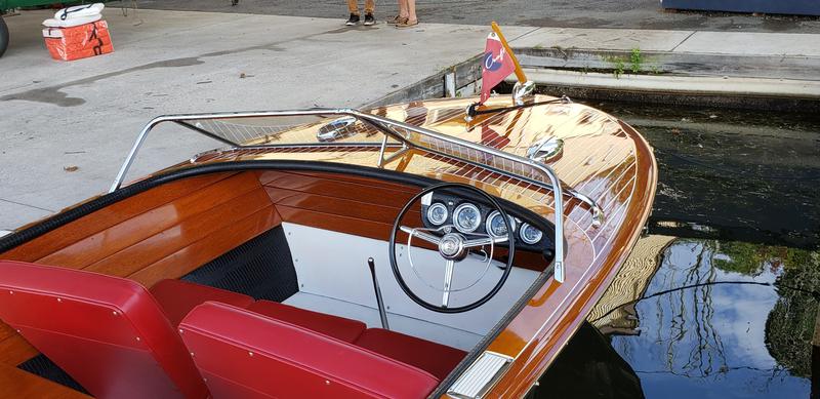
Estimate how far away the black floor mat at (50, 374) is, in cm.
234.8
